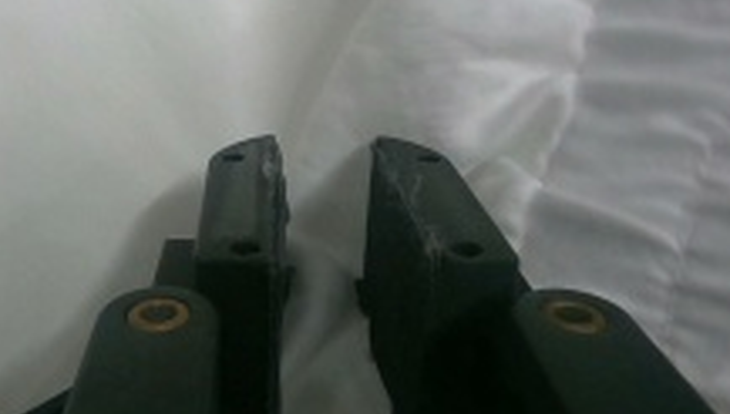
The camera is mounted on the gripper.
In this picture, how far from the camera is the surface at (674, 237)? ~14.5 centimeters
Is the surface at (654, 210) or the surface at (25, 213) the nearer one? The surface at (25, 213)
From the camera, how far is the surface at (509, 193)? ~13.5 centimeters
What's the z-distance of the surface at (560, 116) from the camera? ~14.5 centimeters
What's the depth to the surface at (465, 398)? ~8.2 centimeters
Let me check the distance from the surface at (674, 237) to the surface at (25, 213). ~11.5 centimeters
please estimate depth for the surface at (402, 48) ~12.3 centimeters
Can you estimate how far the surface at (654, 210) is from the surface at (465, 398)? ~7.9 centimeters
